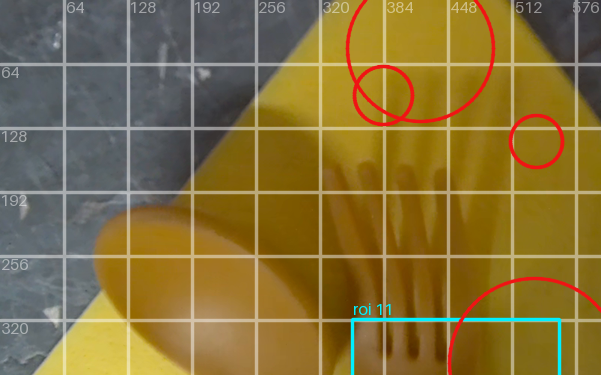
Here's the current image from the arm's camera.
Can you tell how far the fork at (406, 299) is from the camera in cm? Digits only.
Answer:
7.7
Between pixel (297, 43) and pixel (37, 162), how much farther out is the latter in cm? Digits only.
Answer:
3.3
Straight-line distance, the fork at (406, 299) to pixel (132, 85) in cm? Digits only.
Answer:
5.8
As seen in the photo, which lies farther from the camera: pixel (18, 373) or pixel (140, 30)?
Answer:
pixel (18, 373)
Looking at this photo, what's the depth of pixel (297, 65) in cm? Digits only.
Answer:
7.9
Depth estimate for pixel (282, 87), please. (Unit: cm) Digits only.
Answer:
8.2
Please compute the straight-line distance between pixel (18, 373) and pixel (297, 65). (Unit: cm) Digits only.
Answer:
10.9
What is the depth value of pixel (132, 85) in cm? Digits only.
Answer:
9.6
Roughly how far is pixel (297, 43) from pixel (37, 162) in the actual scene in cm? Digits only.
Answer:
6.2
